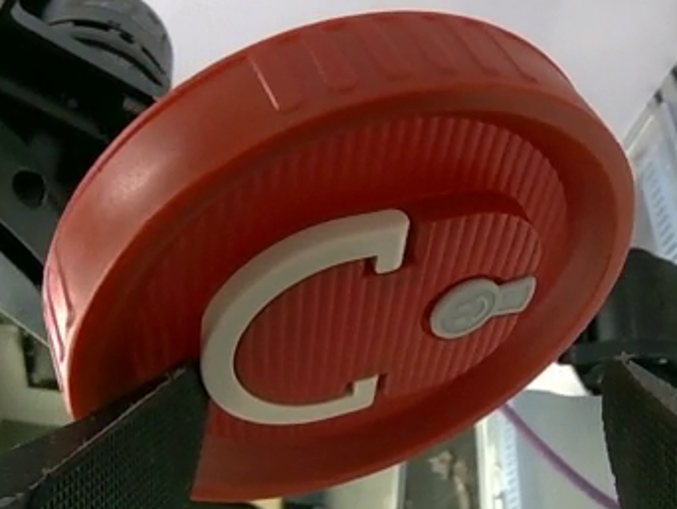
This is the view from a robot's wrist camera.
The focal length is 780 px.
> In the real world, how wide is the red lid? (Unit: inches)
about 3.8 inches
